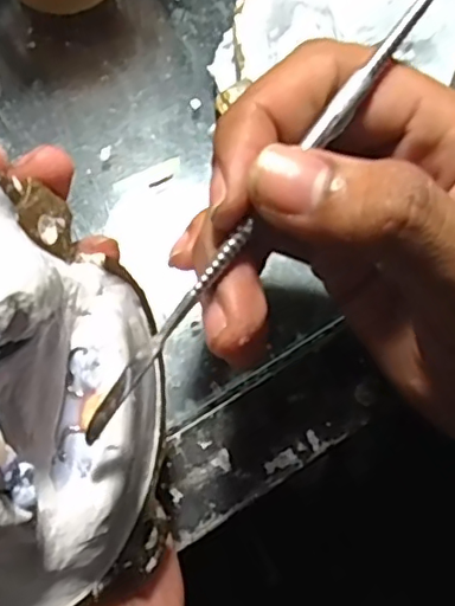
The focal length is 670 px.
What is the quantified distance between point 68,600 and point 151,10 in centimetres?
23.5

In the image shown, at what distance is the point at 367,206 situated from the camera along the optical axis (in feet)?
0.431

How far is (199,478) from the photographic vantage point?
0.221 m

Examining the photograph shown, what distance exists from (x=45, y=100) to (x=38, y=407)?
15.8cm

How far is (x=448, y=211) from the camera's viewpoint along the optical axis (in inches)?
5.20

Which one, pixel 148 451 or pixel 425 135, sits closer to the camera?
pixel 425 135

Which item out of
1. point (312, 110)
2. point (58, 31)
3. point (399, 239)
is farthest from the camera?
point (58, 31)

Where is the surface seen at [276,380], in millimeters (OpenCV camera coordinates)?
(17, 27, 233)

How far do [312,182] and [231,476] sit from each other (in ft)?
0.389

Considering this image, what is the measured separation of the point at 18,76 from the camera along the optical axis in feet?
0.886

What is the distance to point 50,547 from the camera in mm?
140

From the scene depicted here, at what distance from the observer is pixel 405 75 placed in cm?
15.5

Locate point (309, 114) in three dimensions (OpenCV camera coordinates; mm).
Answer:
(19, -43, 151)

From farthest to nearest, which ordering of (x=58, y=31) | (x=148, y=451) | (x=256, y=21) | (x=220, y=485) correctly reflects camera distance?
(x=58, y=31), (x=256, y=21), (x=220, y=485), (x=148, y=451)

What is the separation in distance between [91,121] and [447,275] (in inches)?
6.86

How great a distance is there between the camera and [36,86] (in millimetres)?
268

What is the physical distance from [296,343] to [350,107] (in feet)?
0.348

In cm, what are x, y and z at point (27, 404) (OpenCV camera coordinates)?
(-4.4, 2.2, 14.8)

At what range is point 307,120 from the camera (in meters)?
0.151

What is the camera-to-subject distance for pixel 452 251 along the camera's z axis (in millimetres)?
132

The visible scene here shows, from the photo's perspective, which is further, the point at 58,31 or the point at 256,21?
the point at 58,31

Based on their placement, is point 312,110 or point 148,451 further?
point 148,451

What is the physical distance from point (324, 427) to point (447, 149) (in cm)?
10.8
